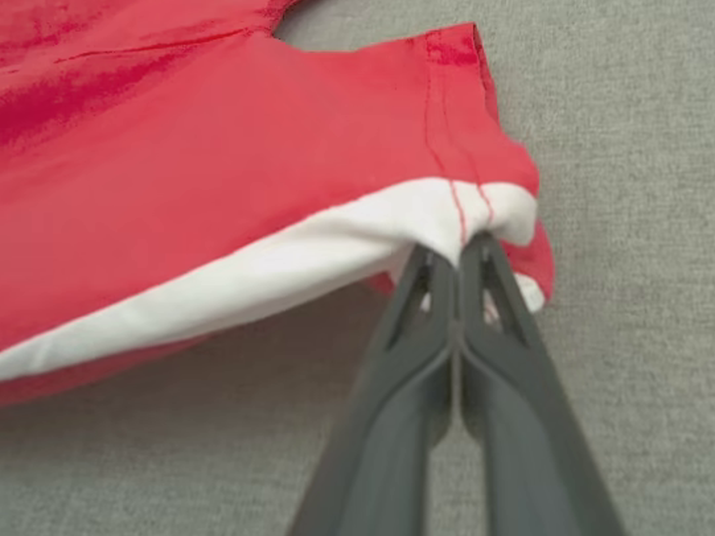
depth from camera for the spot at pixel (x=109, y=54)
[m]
I'd say 0.263 m.
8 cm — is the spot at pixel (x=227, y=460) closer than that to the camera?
No
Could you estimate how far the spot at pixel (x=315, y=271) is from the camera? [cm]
The camera is 12.1 cm from the spot at pixel (x=315, y=271).
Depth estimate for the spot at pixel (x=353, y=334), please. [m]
Its depth is about 0.180 m.
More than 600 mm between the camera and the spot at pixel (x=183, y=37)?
No
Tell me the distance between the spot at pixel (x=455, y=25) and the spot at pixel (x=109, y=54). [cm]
Looks like 13.8 cm.
